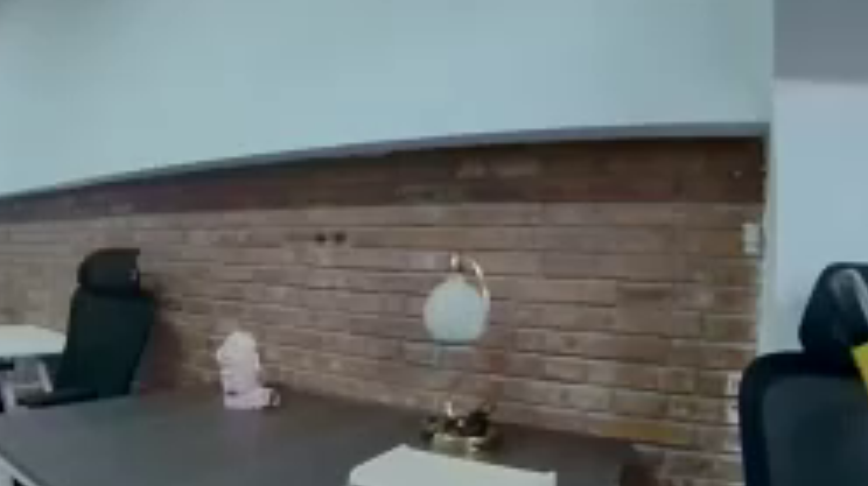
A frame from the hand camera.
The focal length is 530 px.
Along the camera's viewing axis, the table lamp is 107.7 centimeters out.
